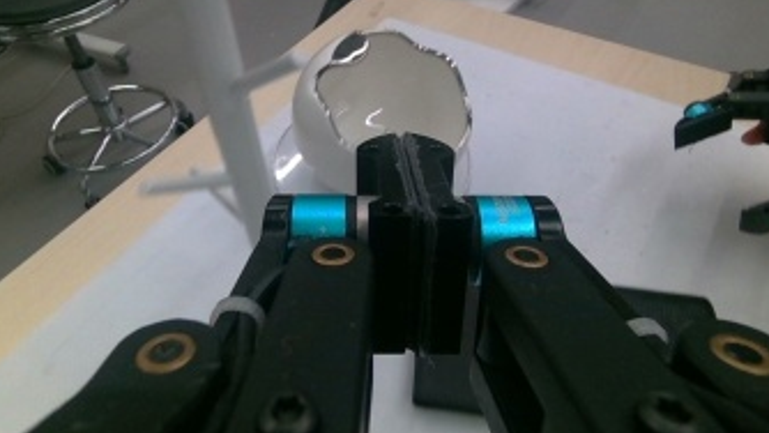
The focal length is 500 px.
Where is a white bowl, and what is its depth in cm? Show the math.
Position in the image: (392, 109)
Opposite edges: (289, 137), (456, 71)
Size in pixels = √((456 − 289)² + (137 − 71)²) = 180 px
True size ≈ 14.1 cm
Depth = focal length × true size / size in pixels = 500 × 14.1 / 180 = 39.2 cm
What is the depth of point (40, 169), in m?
1.328
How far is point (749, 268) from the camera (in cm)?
36.0
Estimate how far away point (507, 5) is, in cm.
178.3
